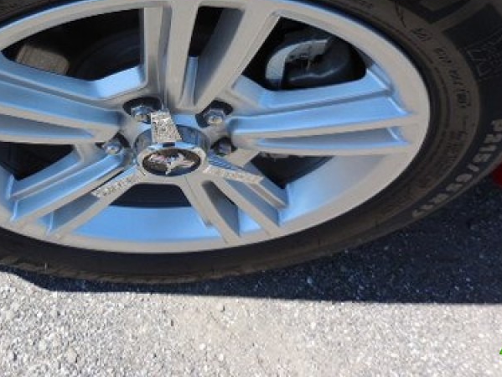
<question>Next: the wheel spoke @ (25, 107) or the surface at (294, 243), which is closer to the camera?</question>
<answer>The wheel spoke @ (25, 107).</answer>
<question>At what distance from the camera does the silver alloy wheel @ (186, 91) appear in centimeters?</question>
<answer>108.7 cm.</answer>
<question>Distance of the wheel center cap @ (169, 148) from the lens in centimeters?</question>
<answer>113.2 cm.</answer>
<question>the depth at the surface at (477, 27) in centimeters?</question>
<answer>99.1 cm.</answer>
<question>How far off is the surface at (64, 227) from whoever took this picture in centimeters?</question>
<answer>121.1 cm.</answer>
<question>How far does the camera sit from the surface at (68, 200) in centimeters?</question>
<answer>119.1 cm.</answer>
